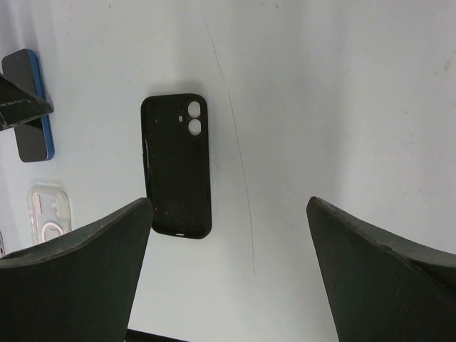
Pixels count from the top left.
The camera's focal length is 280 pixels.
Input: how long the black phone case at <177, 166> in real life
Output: 15 cm
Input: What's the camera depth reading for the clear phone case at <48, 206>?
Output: 40 cm
